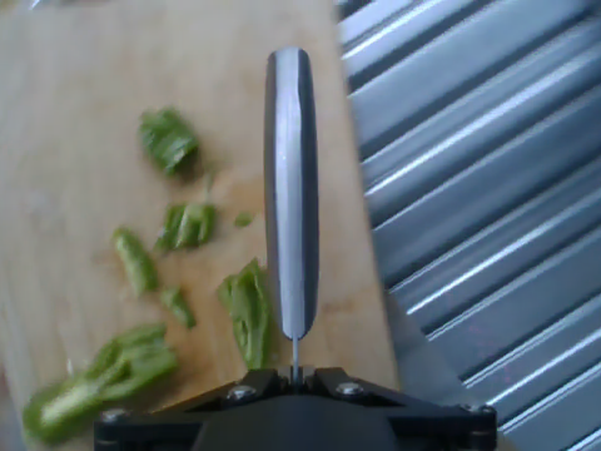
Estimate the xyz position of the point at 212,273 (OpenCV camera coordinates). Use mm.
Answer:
(-54, 29, 346)

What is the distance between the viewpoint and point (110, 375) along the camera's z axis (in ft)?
1.070

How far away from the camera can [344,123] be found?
1.163 ft

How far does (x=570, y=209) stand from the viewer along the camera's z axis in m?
0.356

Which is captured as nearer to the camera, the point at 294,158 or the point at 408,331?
the point at 294,158

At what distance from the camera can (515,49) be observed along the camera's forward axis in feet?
1.158

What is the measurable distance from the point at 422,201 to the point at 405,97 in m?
0.067

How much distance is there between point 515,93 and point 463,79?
0.109 feet

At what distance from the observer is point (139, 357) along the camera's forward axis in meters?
0.334

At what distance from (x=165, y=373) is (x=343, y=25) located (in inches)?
9.44

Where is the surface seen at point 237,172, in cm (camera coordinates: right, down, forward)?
(-3.8, -3.2, 34.3)

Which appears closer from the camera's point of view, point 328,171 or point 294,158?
point 294,158

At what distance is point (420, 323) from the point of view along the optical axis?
14.22 inches

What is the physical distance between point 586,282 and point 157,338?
27.0cm

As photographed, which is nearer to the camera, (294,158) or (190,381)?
(294,158)

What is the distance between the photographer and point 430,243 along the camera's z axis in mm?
360

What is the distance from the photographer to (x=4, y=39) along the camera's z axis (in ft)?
1.187

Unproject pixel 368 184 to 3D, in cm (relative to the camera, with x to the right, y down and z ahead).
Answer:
(4.4, -2.6, 35.9)

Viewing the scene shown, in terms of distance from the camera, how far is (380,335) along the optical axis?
1.129 ft

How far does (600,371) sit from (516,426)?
6.3 centimetres

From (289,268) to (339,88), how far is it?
224 millimetres
